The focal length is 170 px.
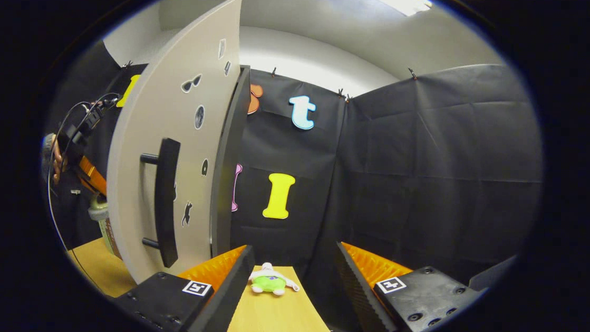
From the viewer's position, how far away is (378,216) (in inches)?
30.45

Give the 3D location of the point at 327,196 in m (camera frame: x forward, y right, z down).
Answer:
(1.151, 0.230, 0.238)

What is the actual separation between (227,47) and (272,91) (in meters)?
0.796

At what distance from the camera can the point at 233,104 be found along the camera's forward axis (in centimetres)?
44.5

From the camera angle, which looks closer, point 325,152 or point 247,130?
point 247,130

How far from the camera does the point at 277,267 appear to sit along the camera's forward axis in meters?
0.787

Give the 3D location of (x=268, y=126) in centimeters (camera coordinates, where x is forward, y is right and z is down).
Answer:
(99.4, -15.9, -26.9)

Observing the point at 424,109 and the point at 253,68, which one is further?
the point at 253,68

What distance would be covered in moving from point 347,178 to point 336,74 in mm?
1018

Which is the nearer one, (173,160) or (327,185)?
(173,160)

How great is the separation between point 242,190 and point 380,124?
0.922 m

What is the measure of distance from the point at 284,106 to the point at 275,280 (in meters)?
1.062

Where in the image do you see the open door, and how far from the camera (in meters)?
(175, 150), 0.122 meters

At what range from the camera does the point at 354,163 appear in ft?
3.352

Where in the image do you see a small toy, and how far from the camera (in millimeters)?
(270, 283), 481 millimeters

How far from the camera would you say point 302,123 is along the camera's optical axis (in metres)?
1.064

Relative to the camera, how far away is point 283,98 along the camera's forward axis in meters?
1.031

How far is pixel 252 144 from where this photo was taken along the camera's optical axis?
3.152 feet

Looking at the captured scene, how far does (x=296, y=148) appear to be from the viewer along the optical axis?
106.0 cm

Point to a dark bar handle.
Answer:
[165, 200]
